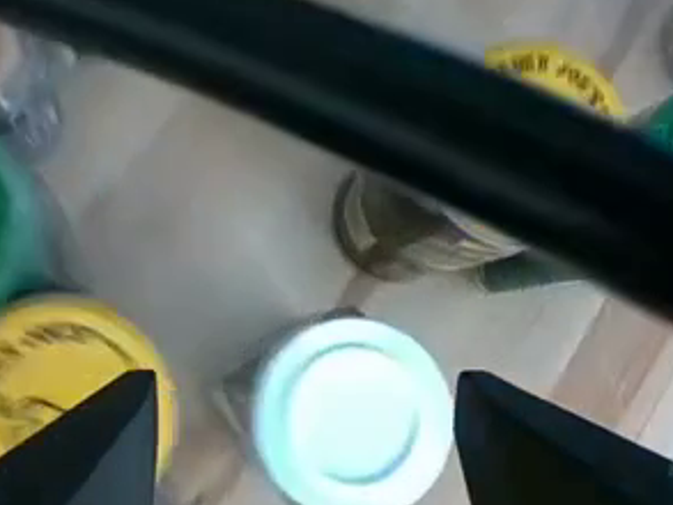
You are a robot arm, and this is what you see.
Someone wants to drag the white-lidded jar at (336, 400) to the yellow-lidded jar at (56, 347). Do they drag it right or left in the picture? left
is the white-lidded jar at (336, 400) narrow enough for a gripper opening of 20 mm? no
